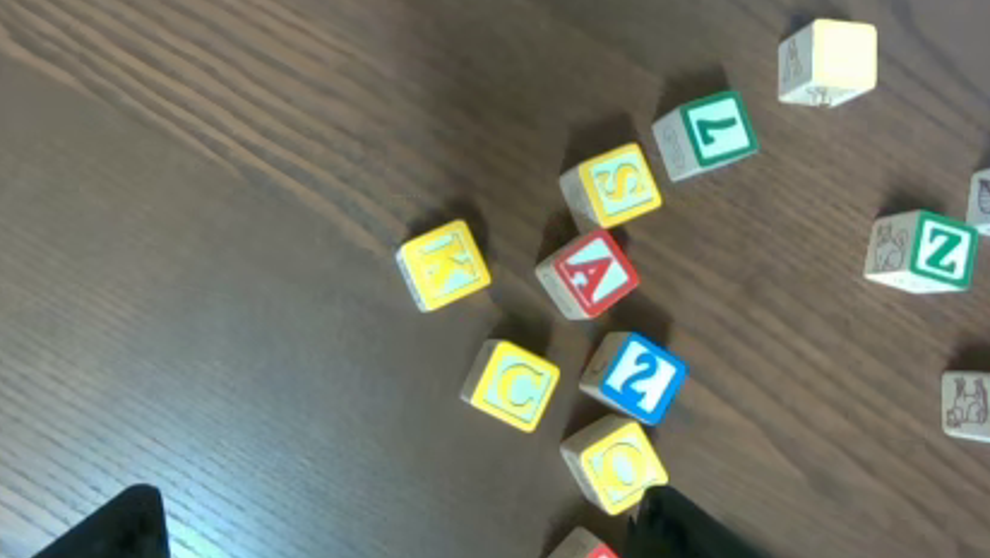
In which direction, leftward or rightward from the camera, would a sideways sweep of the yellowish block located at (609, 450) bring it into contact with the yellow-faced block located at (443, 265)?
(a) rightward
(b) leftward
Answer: b
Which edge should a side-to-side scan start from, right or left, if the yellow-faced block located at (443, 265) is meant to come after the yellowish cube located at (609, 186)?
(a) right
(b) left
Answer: a
